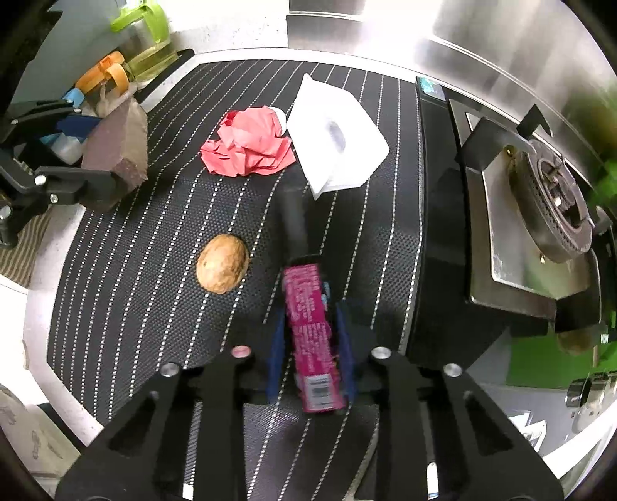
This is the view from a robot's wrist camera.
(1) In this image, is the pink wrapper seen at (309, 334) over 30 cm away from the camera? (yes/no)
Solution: no
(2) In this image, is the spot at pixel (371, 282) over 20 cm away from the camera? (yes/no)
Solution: no
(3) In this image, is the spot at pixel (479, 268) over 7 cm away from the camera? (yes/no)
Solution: yes
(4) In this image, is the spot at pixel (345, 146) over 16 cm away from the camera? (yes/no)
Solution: no
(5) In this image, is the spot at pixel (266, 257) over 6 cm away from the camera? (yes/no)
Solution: yes
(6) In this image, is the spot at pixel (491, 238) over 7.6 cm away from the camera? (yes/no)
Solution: yes
